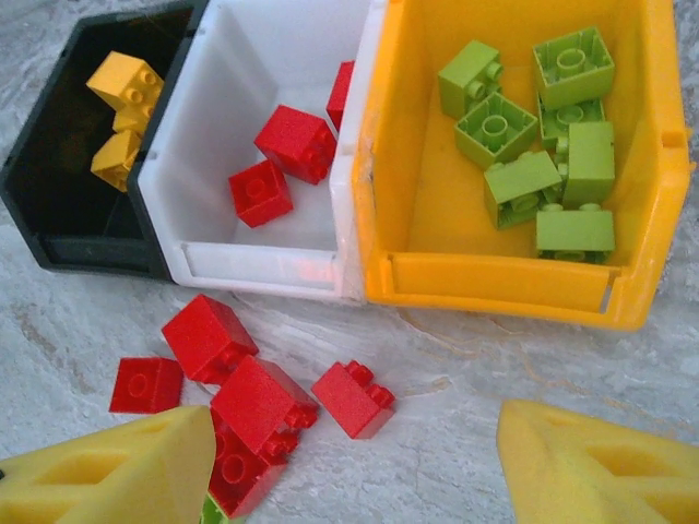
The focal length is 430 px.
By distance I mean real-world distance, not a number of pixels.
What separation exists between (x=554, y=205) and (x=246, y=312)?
0.605ft

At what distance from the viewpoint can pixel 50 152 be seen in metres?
0.286

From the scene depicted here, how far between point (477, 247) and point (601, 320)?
0.246ft

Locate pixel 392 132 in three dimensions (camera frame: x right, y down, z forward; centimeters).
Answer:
(2.0, -6.1, 20.2)

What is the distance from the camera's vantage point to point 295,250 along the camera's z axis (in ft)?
0.717

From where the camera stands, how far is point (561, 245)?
7.41 inches

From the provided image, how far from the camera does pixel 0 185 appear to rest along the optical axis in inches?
10.44

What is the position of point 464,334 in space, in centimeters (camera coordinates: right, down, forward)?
(5.9, 3.8, 22.2)

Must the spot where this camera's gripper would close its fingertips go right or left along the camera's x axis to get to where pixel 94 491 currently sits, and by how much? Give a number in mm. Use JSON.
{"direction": "left", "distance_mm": 37}

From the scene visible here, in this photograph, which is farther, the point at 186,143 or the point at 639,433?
the point at 186,143

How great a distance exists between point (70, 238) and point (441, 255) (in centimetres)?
24.1

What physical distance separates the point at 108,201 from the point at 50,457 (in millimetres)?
308

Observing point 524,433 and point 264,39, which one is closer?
point 524,433

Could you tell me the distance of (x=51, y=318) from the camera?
12.55 inches

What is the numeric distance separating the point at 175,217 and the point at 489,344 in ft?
0.598

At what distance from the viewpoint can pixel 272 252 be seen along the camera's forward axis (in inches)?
8.74

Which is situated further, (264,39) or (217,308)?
(264,39)

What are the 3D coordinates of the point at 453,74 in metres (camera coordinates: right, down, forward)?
(0.058, -0.106, 0.240)

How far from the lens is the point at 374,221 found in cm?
18.8

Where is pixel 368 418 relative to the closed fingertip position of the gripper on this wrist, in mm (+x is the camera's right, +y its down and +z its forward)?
(7, 35, 98)

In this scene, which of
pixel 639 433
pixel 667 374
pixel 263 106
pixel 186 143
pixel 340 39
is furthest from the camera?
pixel 263 106

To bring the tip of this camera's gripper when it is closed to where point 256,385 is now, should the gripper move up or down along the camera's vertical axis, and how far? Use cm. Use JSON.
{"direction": "down", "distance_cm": 2.7}

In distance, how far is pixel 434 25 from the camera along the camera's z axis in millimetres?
243

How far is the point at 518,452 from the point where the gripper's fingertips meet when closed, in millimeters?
33

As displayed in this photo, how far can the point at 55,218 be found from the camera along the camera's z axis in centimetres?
29.1

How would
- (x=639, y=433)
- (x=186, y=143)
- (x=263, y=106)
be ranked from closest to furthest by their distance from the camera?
(x=639, y=433) < (x=186, y=143) < (x=263, y=106)

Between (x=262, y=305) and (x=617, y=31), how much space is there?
0.798 feet
